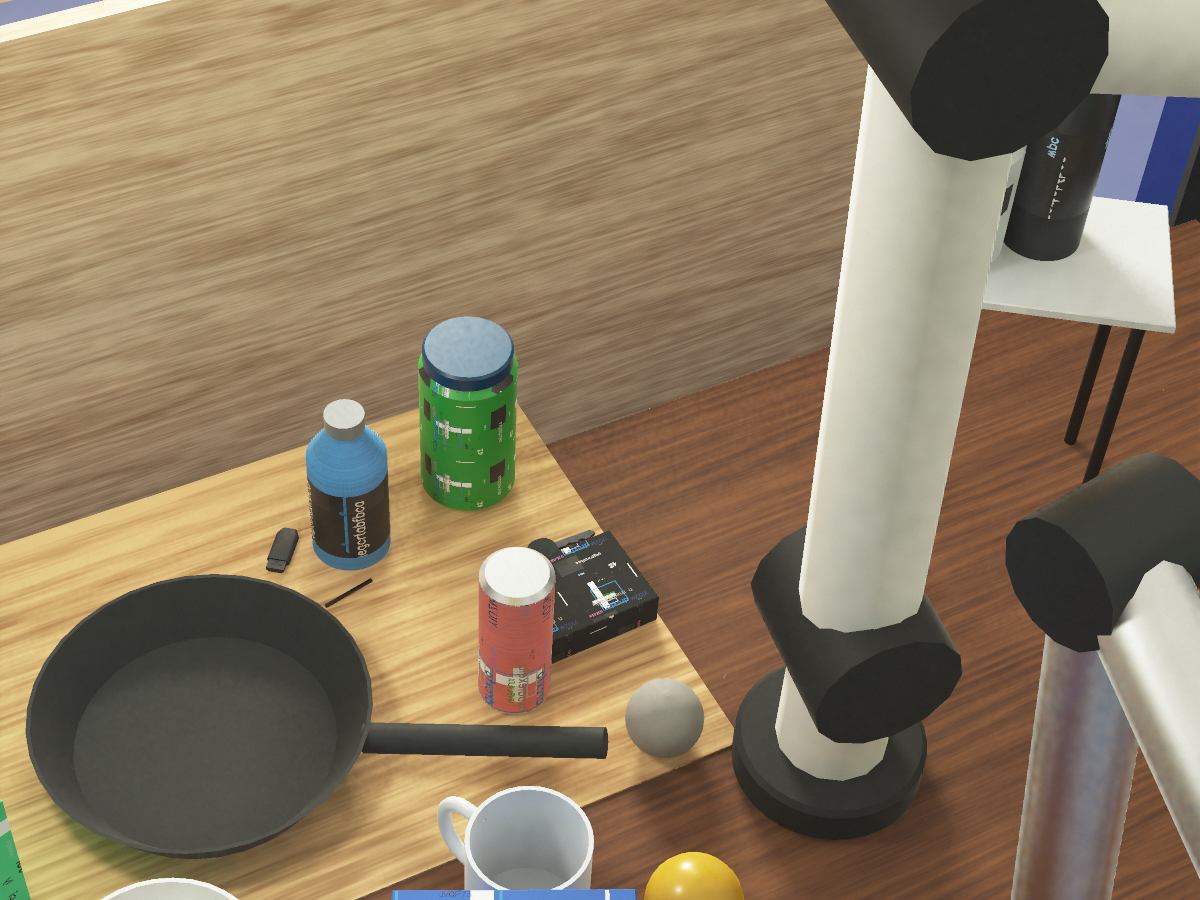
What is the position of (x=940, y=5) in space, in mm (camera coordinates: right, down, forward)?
(158, -206, 976)

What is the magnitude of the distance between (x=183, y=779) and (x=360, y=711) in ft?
0.434

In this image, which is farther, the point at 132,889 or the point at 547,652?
the point at 547,652

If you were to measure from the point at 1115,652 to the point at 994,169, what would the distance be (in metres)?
0.252

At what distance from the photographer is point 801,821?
4.809 ft

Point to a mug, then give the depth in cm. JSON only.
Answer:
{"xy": [521, 840], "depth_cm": 142.4}

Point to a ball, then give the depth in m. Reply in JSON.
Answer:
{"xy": [664, 718], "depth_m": 1.481}

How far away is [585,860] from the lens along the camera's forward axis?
1346mm

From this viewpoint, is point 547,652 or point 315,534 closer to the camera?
point 547,652

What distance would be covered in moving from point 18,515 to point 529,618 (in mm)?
676

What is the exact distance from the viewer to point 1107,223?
156.6cm

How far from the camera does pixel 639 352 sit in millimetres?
2194

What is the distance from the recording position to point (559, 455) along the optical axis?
1.720 meters

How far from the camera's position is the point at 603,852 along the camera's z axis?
1.466 m

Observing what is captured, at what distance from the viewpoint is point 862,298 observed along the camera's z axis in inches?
45.36

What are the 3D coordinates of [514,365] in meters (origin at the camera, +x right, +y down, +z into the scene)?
(-0.065, -0.064, 1.598)

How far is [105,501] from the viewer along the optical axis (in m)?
1.968

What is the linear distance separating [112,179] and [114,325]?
158mm

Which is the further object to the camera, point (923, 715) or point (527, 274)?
point (527, 274)
